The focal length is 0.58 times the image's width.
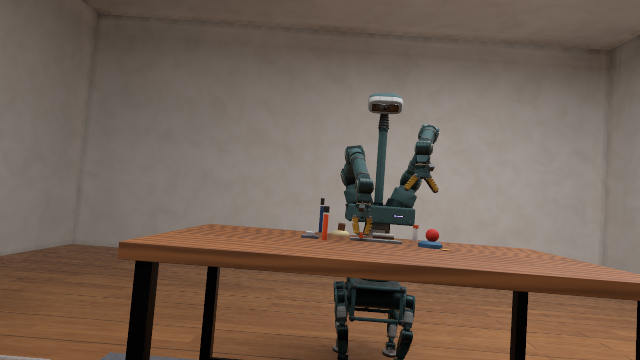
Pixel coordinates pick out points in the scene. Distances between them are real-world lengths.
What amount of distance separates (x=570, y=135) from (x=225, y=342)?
229.61 inches

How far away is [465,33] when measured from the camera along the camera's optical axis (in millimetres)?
5695

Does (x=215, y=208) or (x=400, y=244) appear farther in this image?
(x=215, y=208)

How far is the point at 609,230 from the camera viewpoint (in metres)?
5.613

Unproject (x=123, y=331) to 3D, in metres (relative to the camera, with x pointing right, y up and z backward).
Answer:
(-1.269, -0.979, -2.459)

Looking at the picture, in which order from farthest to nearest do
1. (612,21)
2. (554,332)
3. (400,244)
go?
(612,21) → (554,332) → (400,244)

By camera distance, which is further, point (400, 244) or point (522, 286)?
point (400, 244)

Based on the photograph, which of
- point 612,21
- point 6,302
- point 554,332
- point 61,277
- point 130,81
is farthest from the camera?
point 130,81

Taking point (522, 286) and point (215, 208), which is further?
point (215, 208)

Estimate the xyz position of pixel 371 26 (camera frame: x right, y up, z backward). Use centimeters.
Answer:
(77.2, 230.0, -570.3)

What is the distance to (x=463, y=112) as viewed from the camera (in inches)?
230.08

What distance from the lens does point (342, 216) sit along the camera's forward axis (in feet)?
18.938

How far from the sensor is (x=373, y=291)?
2177mm

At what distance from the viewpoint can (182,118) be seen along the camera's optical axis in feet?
19.292

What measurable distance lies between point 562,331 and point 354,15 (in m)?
4.508

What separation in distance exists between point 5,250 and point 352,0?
5310 mm

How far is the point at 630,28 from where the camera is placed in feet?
16.995

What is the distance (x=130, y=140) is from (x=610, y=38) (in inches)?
286.35

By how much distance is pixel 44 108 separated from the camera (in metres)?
5.023

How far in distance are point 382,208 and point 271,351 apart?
111.0 centimetres

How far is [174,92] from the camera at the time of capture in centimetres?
590.5

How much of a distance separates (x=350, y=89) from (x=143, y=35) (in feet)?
10.987

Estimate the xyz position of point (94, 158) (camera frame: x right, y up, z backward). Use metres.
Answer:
(-3.470, 0.331, -5.858)
